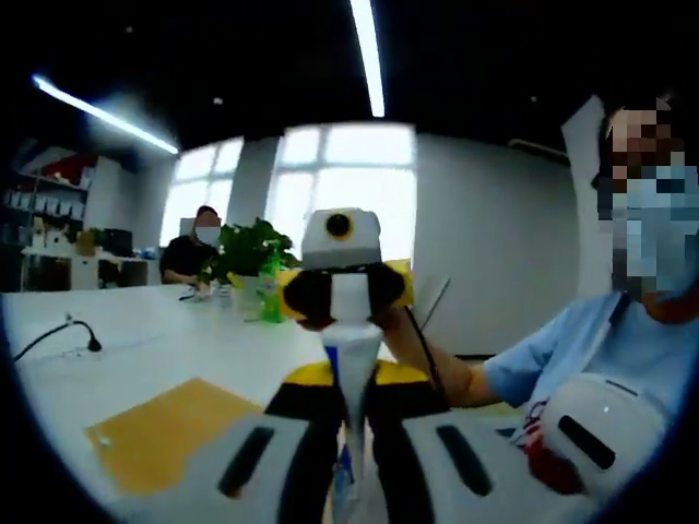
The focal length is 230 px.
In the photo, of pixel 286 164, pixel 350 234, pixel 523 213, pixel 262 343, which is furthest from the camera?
pixel 286 164

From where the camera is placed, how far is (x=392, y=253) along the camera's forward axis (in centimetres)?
237.9

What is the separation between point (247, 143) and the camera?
8.875 ft

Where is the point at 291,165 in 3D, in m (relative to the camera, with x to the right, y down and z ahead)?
(-0.814, -1.188, 2.619)

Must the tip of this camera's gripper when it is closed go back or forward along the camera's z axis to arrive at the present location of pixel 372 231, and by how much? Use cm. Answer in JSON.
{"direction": "forward", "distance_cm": 9.4}

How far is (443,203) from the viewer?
2.287 metres

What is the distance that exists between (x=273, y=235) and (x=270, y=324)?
0.325 m

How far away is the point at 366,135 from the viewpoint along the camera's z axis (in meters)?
2.472

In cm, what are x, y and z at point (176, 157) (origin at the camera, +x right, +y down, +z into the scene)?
(-340.4, -193.7, 299.9)

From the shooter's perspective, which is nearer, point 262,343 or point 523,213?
point 262,343

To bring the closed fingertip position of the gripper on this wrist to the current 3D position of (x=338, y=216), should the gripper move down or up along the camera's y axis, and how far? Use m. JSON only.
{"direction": "up", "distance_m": 0.092}

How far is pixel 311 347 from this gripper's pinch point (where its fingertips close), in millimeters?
443

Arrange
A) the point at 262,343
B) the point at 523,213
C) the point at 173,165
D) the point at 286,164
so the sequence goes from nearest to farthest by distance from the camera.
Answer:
the point at 262,343 < the point at 523,213 < the point at 286,164 < the point at 173,165

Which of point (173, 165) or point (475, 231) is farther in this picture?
point (173, 165)

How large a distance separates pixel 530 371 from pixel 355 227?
0.330m

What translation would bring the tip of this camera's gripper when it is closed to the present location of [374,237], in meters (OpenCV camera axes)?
(0.020, -0.072, 0.093)

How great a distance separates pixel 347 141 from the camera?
8.235 ft

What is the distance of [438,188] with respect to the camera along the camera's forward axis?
2.301 metres

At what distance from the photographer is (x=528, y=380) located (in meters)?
0.237

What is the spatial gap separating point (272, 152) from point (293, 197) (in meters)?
0.749

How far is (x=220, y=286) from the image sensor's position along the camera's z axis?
2.665 ft

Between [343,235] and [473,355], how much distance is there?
8.593 ft

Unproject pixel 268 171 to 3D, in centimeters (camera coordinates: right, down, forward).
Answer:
(-112.2, -112.5, 261.8)

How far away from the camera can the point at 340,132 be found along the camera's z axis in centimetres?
253.1

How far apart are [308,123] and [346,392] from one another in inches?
124.60

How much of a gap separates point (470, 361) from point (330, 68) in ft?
11.718

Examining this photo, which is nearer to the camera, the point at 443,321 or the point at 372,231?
the point at 372,231
